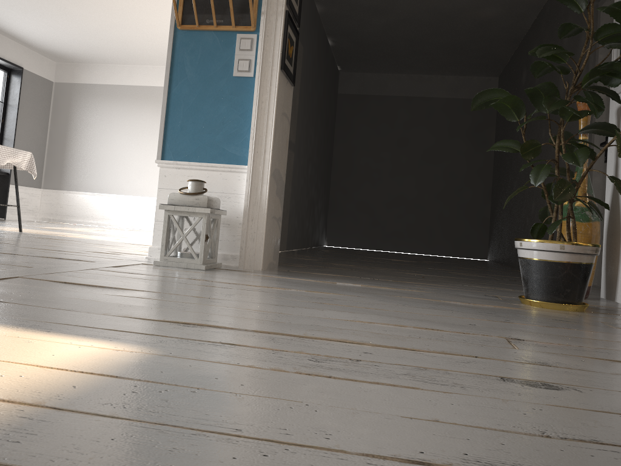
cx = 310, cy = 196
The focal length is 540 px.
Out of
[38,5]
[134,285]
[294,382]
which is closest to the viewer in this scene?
[294,382]

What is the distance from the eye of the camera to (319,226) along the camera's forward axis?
8.25m

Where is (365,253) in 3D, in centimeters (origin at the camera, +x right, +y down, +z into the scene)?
(71, 75, 694)

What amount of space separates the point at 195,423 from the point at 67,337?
1.74 ft

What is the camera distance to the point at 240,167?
3125 mm

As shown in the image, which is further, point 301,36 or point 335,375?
point 301,36

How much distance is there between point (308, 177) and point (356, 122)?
8.44 ft

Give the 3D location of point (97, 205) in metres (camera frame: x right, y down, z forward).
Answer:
(-3.88, 0.18, 9.78)

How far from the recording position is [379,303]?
2.02 m

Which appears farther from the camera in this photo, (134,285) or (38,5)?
(38,5)

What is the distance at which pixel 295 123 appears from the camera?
5.85 meters

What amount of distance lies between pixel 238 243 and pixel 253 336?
6.25 feet

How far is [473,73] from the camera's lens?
8.74 m

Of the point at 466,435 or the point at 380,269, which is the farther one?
the point at 380,269

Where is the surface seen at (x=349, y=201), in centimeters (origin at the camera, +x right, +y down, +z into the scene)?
(65, 8, 906)

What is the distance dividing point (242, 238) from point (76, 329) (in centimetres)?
191

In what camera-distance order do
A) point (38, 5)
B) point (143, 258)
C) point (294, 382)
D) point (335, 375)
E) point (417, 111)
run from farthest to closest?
point (417, 111) → point (38, 5) → point (143, 258) → point (335, 375) → point (294, 382)

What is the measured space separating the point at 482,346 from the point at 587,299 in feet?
6.35

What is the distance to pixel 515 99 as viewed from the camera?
96.9 inches

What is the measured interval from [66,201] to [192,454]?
10279mm

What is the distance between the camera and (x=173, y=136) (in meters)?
3.24

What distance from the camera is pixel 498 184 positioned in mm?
8092

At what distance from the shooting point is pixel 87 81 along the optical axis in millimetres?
10012
